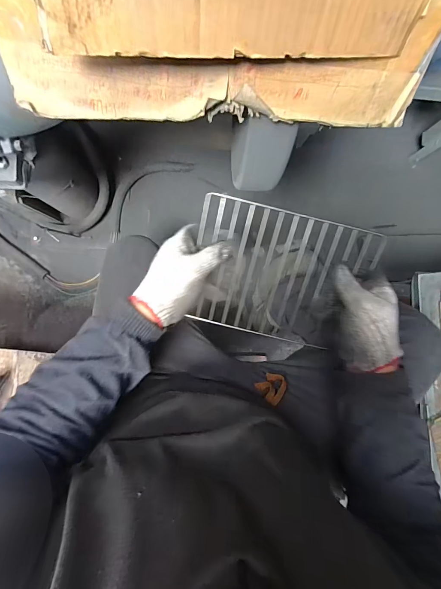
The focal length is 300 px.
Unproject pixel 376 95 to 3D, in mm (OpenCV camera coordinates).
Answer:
(149, -190, 289)

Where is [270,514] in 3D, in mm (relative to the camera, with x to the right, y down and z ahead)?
(44, 191, 263)

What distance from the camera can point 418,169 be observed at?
103.1 cm

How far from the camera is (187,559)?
20.4cm

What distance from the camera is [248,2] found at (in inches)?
8.25

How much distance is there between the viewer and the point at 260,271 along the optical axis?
0.434 meters

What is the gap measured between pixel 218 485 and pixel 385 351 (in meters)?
0.251

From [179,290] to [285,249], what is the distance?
159mm

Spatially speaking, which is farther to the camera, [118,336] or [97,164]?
[97,164]

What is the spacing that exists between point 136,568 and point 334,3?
41.2cm

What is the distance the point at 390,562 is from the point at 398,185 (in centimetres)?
110.8

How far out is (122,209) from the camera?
0.961m

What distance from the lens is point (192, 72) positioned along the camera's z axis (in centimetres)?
26.5

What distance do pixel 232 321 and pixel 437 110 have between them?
1069 mm

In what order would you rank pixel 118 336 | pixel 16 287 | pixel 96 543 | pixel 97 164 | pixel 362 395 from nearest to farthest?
pixel 96 543 → pixel 118 336 → pixel 362 395 → pixel 97 164 → pixel 16 287

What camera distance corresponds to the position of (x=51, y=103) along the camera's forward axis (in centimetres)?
27.1

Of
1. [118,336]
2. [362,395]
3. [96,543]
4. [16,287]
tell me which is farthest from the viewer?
[16,287]

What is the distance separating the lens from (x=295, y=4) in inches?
8.49

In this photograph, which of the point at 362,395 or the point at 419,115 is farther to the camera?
the point at 419,115

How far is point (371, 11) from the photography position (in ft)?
0.751

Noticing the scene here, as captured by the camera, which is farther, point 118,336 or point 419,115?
point 419,115

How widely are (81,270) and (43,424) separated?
2.482 ft

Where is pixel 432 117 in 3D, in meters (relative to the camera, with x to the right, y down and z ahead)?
(0.691, -0.577, 0.984)
